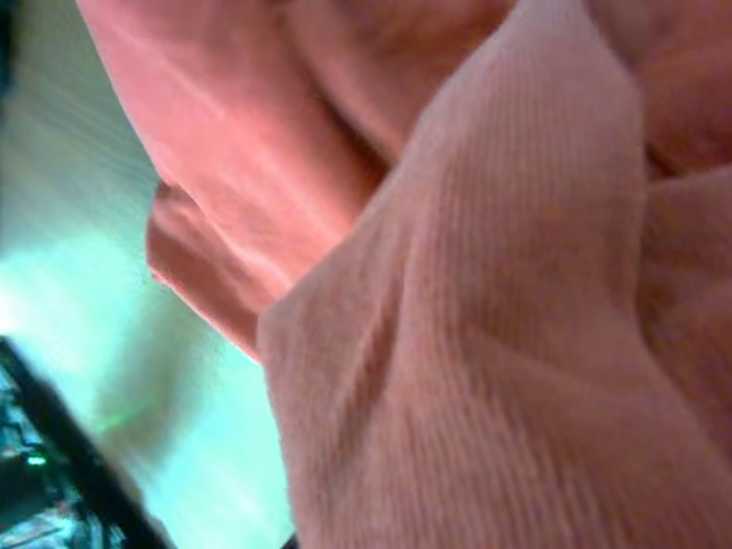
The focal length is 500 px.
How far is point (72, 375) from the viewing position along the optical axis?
0.48 metres

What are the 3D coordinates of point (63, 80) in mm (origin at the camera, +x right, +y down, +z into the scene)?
(-202, -131, 343)

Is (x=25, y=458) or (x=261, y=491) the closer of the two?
(x=261, y=491)

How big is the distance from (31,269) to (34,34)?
0.22 meters

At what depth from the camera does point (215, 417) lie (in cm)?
32.2

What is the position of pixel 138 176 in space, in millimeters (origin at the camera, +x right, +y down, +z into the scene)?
(-138, -60, 309)

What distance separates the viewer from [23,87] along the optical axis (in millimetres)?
389

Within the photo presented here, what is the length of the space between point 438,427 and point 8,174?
52.1 centimetres

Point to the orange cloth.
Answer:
(526, 307)

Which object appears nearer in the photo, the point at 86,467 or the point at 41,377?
the point at 86,467

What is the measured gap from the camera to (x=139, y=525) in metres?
0.46

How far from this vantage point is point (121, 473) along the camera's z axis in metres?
0.46

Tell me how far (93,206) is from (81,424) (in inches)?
10.02

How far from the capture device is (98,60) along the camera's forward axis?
307mm

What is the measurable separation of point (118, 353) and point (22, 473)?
202mm

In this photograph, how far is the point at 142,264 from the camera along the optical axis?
1.094 feet

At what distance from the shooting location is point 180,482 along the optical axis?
0.38m

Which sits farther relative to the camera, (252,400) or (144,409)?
(144,409)
